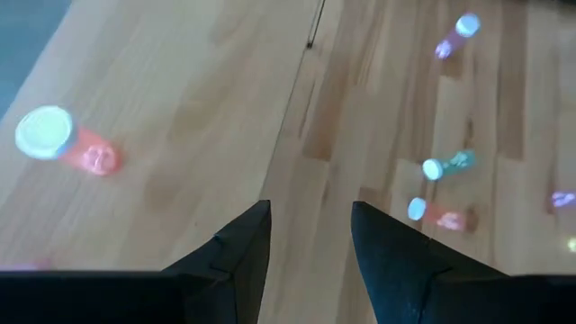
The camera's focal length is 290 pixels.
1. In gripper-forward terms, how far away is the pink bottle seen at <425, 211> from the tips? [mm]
Around 233 millimetres forward.
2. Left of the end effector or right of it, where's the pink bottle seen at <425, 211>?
From what I can see, right.
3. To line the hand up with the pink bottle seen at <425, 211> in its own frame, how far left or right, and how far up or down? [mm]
It's 162 millimetres right and 128 millimetres down.
